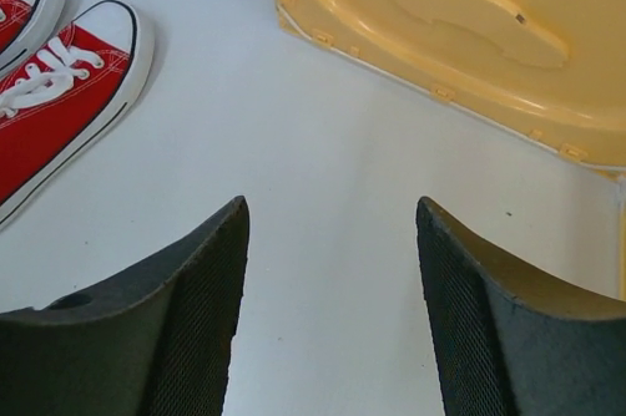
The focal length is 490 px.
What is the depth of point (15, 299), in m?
0.379
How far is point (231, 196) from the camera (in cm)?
42.0
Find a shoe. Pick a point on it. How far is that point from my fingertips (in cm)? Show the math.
Where the fingertips would meet: pixel (330, 209), depth ≈ 14.9 cm
Shoe: pixel (71, 91), depth ≈ 40.6 cm
Forward = object depth − fingertip depth = 40.6 − 14.9 = 25.7 cm
Right of the fingertips ≈ -22.1 cm
Down from the fingertips ≈ -6.3 cm
Straight-line distance = √(forward² + right² + down²) = √(25.7² + (-22.1)² + (-6.3)²) = 34.5 cm
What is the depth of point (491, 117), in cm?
44.7
